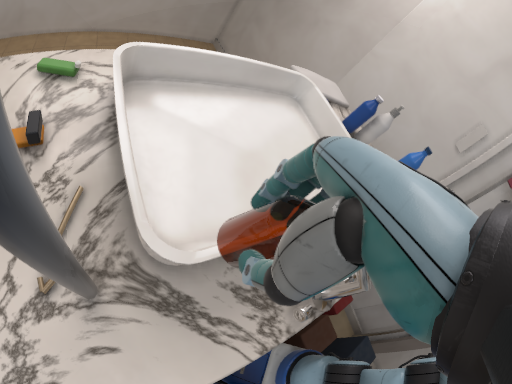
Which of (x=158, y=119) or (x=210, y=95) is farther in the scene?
(x=210, y=95)

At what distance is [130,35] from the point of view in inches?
74.82

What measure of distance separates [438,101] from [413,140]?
27.7cm

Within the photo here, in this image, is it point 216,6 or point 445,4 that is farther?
point 216,6

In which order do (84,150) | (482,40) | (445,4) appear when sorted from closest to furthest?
(84,150) → (482,40) → (445,4)

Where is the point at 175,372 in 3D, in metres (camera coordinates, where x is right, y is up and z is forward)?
(-0.117, -0.263, 0.272)

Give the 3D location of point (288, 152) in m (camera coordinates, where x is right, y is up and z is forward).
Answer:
(0.086, 0.104, 0.631)

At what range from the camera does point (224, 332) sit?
34.2 centimetres

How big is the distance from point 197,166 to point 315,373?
636 millimetres

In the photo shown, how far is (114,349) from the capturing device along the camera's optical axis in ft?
0.81

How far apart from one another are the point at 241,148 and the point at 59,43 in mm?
2316

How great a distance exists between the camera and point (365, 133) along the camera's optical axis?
2.931ft

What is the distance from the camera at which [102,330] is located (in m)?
0.25

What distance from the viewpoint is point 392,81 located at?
1188 mm

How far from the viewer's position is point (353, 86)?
1.40 meters

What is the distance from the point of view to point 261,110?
661 mm

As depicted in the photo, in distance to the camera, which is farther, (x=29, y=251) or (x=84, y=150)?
(x=84, y=150)

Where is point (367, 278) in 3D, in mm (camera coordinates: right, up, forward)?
(193, -150, 373)

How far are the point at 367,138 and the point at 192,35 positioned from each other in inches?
95.67

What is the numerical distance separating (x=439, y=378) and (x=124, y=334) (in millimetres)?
566

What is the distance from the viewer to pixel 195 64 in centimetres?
52.8

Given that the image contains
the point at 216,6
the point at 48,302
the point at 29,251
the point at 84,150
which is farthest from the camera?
the point at 216,6

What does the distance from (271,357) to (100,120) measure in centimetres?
79.1
